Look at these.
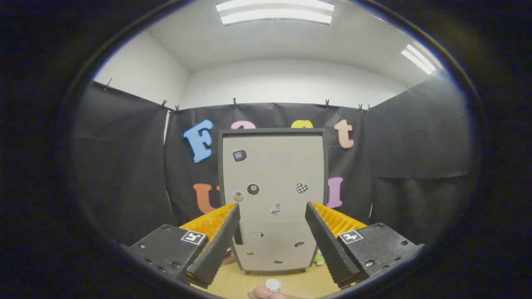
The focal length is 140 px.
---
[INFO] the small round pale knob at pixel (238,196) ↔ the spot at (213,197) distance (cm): 64.5
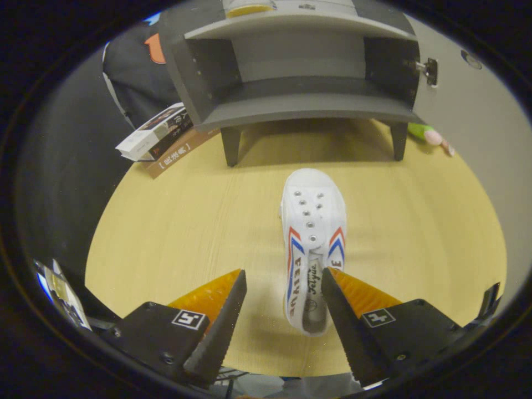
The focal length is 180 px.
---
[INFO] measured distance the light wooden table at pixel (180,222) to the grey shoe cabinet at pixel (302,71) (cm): 43.6
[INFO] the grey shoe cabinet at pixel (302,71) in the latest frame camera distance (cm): 31.2
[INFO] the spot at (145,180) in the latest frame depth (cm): 37.2
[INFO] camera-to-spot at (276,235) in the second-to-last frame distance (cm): 39.0
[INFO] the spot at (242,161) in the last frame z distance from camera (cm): 32.5
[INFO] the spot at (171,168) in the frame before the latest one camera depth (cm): 89.1
